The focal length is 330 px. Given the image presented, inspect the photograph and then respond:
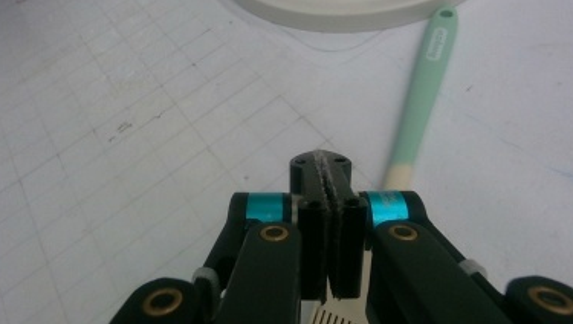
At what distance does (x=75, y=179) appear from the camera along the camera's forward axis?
0.177m

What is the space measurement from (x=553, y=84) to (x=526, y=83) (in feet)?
0.038

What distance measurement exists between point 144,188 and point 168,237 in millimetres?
31

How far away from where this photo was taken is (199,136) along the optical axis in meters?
0.177

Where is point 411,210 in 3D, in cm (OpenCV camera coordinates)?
(2.8, 1.1, 7.5)

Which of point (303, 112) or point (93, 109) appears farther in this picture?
point (93, 109)

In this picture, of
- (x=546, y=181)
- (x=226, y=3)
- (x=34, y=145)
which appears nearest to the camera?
(x=546, y=181)

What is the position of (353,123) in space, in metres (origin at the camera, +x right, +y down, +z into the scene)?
(0.033, -0.019, 0.166)

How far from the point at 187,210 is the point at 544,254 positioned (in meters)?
0.149

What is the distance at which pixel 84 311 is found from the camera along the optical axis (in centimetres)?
14.2

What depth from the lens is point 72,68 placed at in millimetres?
222

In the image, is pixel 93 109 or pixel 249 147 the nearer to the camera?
pixel 249 147

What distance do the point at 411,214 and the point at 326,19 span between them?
15.1 cm

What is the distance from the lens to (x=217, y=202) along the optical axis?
15.7 cm

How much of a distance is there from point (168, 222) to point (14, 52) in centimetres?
19.9

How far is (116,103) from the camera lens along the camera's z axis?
199mm

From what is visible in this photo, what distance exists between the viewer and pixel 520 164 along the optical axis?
0.143 m

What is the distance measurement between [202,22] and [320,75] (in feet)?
0.314

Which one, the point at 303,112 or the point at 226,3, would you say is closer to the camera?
the point at 303,112

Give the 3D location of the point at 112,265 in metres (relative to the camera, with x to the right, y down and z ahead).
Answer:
(-0.080, 0.048, 0.151)

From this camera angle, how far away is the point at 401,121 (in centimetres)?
16.2

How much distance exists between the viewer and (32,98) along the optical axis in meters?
0.214

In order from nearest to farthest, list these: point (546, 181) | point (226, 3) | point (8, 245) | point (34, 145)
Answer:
point (546, 181) < point (8, 245) < point (34, 145) < point (226, 3)
